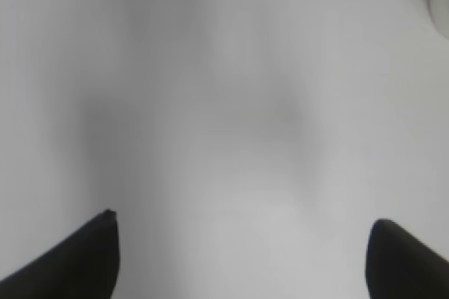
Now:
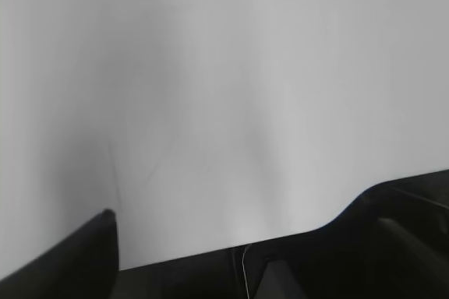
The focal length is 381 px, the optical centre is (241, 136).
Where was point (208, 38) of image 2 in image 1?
[220, 242]
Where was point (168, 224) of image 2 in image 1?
out of view
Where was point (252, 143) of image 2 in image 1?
out of view
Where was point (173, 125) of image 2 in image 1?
out of view
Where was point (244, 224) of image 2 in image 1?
out of view
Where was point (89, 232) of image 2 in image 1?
on the gripper
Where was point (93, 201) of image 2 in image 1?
out of view
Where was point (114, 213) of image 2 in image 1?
on the gripper
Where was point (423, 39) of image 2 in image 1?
out of view
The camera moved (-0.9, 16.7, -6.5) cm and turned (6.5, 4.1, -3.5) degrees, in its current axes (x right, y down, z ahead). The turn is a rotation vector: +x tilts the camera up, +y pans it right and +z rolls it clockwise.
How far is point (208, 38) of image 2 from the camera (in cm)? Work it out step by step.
In image 1: (220, 242)
Lens distortion: small
With the camera's turn undone = (220, 242) rotated by (-6.5, -4.1, 3.5) degrees = (183, 289)
Shift in y = 289 - 38 = 251 px
Pixels from centre = 289 - 136 = 153 px
Depth = (focal length * move down - pixels from centre * move ahead) / shift = (381 * 16.7 - 153 * (-6.5)) / 251 = (6362.7 - (-994.5)) / 251 = 7357.2 / 251 = 29.3 cm
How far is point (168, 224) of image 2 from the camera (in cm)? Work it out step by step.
In image 1: out of view, so can't triangulate
Estimated depth ≈ 28.2 cm
